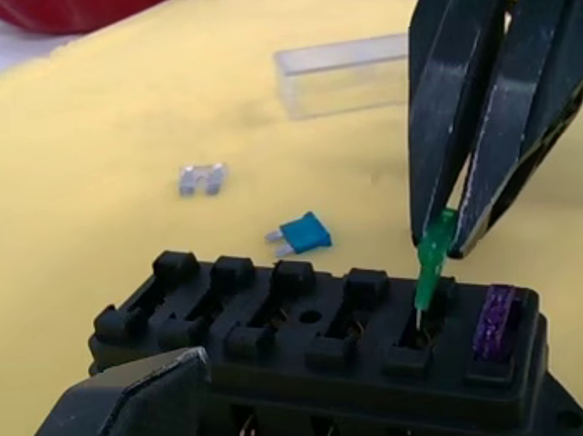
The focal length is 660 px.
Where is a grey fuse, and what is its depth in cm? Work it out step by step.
Position in the image: (200, 177)
Opposite edges: (179, 179), (224, 179)
Apparent span = 224 - 179 = 45 px
Real span ≈ 1.8 cm
Distance = focal length × real span / apparent span = 660 × 1.8 / 45 = 26.4 cm
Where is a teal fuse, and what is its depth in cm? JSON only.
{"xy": [305, 230], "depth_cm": 22.2}
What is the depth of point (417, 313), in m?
0.14
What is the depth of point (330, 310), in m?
0.14
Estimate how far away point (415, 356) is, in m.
0.12
